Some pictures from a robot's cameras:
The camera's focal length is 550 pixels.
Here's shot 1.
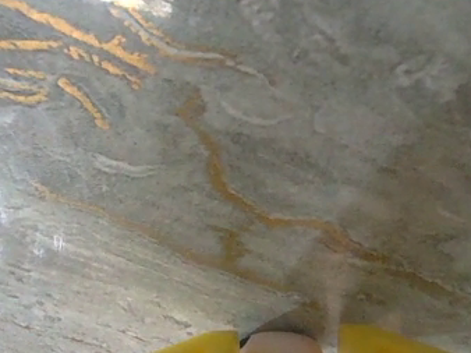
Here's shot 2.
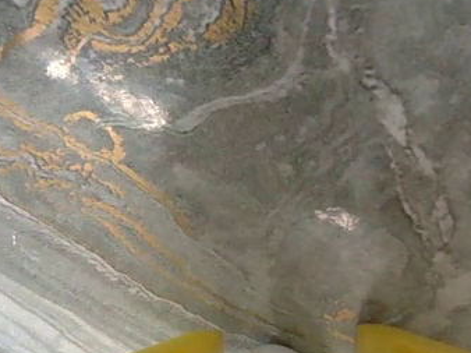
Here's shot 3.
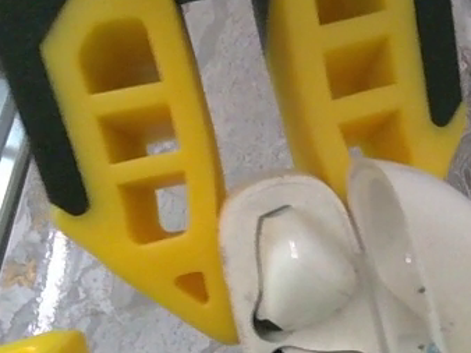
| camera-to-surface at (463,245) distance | 0.066 m |
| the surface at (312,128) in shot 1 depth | 0.065 m |
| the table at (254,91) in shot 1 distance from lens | 0.063 m |
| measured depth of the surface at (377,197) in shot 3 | 0.075 m |
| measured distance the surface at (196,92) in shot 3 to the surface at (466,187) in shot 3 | 0.296 m |
